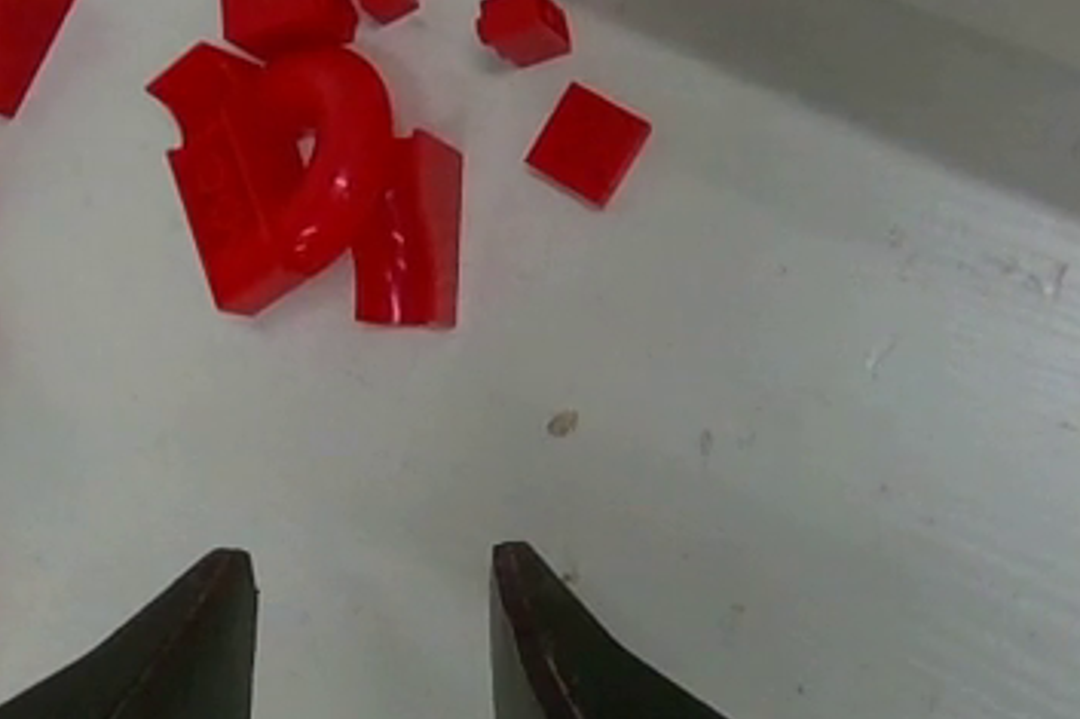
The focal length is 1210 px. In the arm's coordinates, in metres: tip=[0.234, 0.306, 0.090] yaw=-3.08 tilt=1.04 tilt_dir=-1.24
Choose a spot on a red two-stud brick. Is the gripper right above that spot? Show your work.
Red two-stud brick: pixel (585, 148)
Going straight down, the gripper lands at: (545, 564)
Offset right in the picture ≈ 0.012 m
Offset up in the picture ≈ 0.069 m
Picture right, in the arm's axes = (cos(yaw), sin(yaw)) = (cos(-3.08), sin(-3.08)) = (-0.998, -0.062)
Picture up, in the arm's axes = (-sin(yaw), cos(yaw)) = (0.062, -0.998)
Move = offset right * picture right + offset up * picture up = 0.012 * (-0.998, -0.062) + 0.069 * (0.062, -0.998) = (-0.008, -0.070) m
New position = tip + move = (0.234, 0.306) + (-0.008, -0.070) = (0.226, 0.236) m
Length of the move = sqrt((-0.008)^2 + (-0.070)^2) = 0.070 m
Lined up (within 0.02 m)? 0.070 >= 0.02, so no
